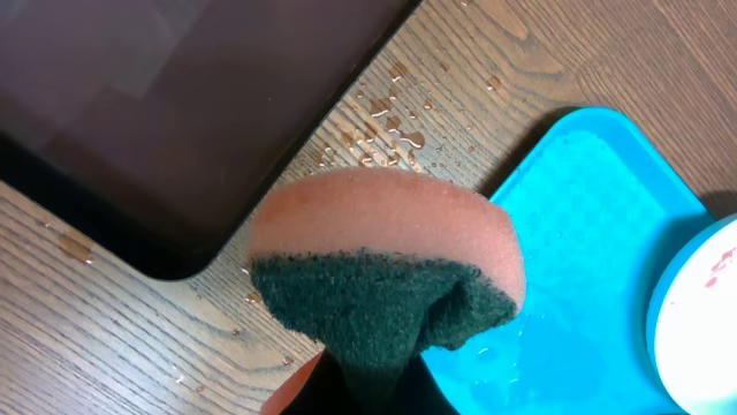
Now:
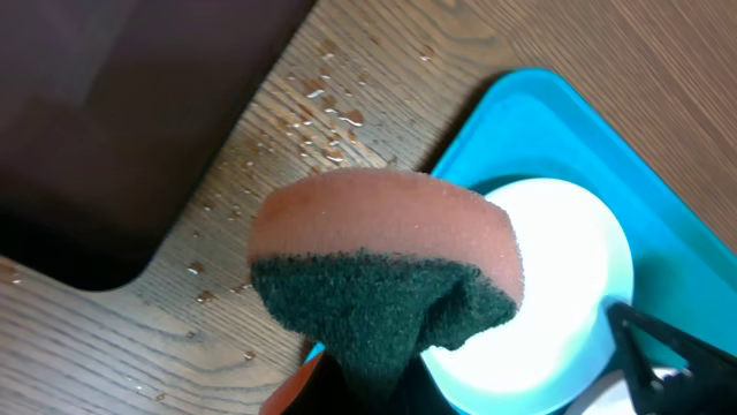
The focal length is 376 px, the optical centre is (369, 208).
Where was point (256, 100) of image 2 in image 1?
[328, 116]
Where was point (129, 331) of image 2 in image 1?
[180, 321]
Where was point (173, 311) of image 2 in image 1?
[223, 308]
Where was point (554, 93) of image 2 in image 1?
[619, 134]
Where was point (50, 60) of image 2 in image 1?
[148, 63]
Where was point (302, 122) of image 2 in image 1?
[365, 139]
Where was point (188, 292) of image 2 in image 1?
[238, 290]
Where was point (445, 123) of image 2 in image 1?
[504, 153]
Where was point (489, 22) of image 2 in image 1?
[559, 58]
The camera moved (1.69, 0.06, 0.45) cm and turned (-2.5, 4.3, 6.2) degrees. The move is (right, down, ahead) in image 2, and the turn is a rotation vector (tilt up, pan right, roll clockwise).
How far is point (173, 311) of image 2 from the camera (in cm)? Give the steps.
Match in image 1: (223, 308)
Lens distortion: small
Corrected for the turn = (223, 308) rotated by (2.5, -4.3, -6.2) degrees = (203, 310)
Disparity in x = 203 - 173 = 30 px
Pixels from centre = 203 - 369 = -166 px
Depth = (focal length × move right - pixels from centre × move ahead) / disparity = (376 × 1.69 - (-166) × 0.45) / 30 = (635.44 - (-74.7)) / 30 = 710.14 / 30 = 23.7 cm
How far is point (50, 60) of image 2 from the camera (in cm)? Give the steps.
Match in image 1: (148, 63)
Lens distortion: small
Corrected for the turn = (148, 63) rotated by (2.5, -4.3, -6.2) degrees = (87, 64)
Disparity in x = 87 - 50 = 37 px
Pixels from centre = 87 - 369 = -282 px
Depth = (focal length × move right - pixels from centre × move ahead) / disparity = (376 × 1.69 - (-282) × 0.45) / 37 = (635.44 - (-126.9)) / 37 = 762.34 / 37 = 20.6 cm
